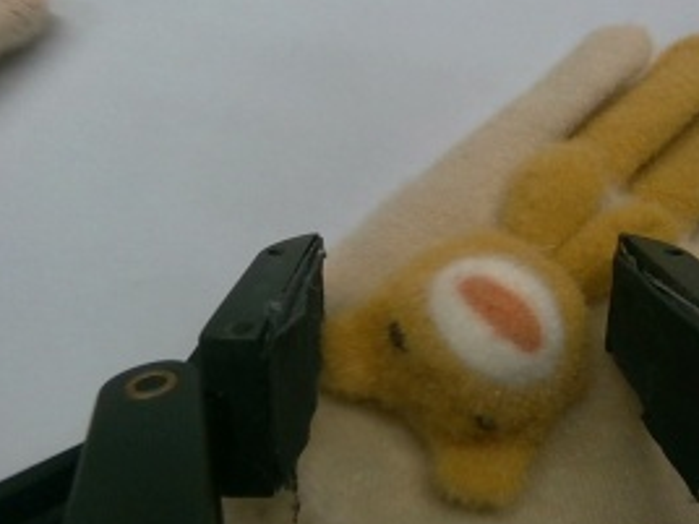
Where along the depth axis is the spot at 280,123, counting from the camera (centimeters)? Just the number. 14.8
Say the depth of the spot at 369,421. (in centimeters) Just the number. 8.4
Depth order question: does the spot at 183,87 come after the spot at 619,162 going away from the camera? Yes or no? yes
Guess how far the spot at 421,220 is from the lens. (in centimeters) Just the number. 11.8
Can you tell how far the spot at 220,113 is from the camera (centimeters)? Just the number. 15.1
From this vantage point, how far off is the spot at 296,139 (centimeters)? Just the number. 14.5
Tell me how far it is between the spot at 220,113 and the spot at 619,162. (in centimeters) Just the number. 10.0
